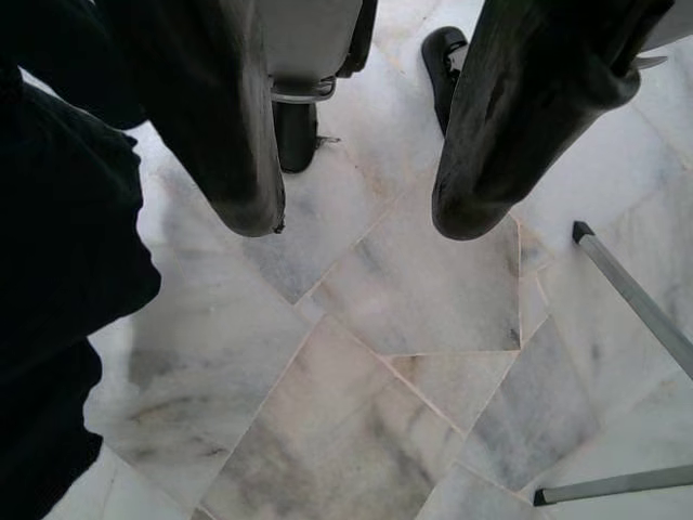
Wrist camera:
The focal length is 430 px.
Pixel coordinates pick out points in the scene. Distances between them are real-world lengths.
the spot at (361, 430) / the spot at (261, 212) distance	628 millimeters
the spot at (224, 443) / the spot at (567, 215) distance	637 millimeters
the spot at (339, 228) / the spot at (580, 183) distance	401 millimeters
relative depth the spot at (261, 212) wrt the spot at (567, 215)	-600 millimeters
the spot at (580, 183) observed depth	690 millimeters
